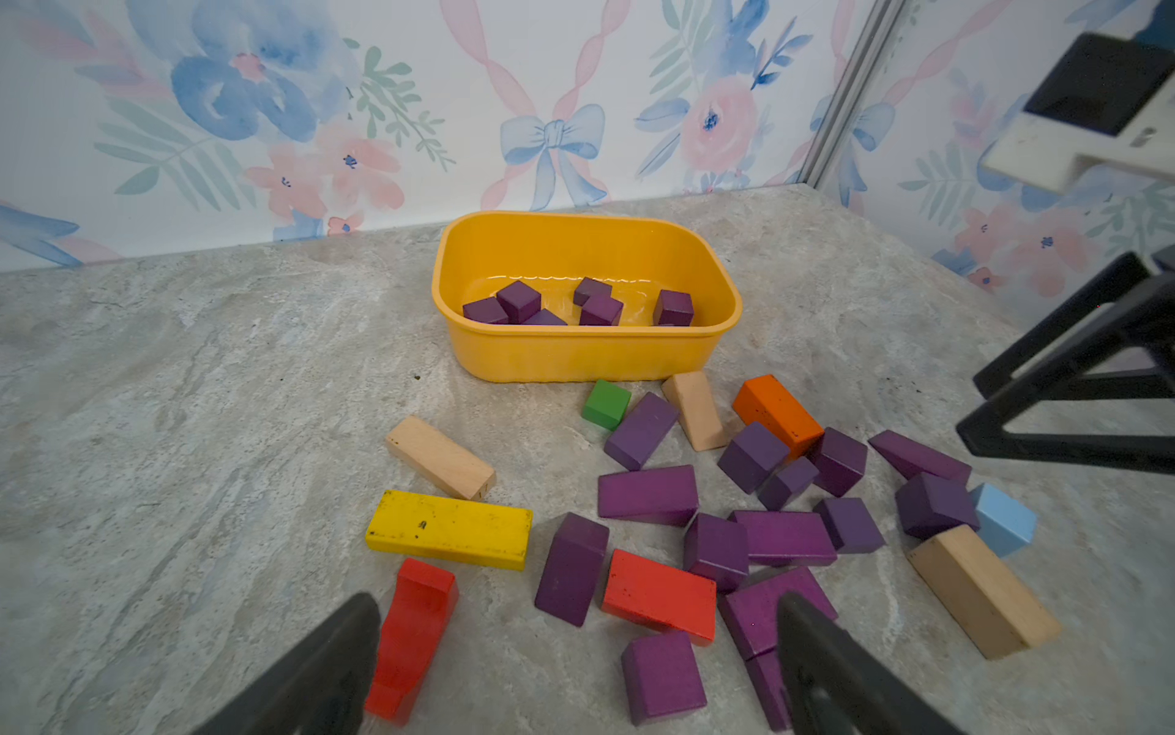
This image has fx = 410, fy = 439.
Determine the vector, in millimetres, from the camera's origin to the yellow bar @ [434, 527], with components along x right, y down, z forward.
(-83, 82, 235)
